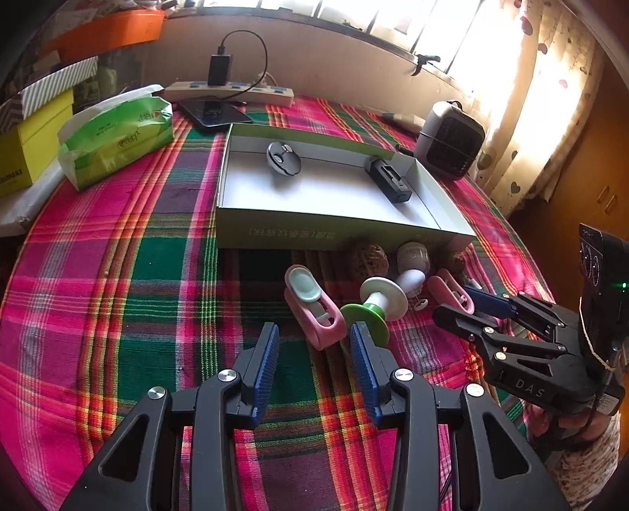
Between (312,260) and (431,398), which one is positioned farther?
(312,260)

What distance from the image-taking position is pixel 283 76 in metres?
0.46

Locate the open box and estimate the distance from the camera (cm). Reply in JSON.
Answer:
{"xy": [333, 232], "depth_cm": 16.5}

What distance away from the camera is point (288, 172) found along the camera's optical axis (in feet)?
0.71

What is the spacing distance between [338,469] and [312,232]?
0.484ft

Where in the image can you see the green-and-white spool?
(376, 304)

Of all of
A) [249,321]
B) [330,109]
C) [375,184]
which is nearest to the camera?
[249,321]

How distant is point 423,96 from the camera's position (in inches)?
20.84

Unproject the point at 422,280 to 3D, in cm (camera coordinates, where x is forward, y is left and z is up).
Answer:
(16.3, -7.9, -0.9)

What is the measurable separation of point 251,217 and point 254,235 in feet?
0.05

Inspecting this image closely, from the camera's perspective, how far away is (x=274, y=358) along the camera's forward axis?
10.3 centimetres

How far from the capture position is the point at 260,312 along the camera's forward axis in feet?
0.46

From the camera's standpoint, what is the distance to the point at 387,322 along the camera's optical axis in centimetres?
16.1

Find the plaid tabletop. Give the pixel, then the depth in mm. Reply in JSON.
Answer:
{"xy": [118, 275], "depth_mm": 122}

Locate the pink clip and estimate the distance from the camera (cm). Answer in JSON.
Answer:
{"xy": [314, 310], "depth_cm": 13.0}

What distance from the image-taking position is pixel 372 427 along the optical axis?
0.12 metres

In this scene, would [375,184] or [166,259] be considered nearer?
[166,259]

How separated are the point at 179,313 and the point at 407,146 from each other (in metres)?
0.50

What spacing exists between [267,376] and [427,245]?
0.18 metres

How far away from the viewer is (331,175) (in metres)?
0.25

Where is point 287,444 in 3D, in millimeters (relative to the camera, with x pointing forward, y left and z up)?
(99, 14, -90)
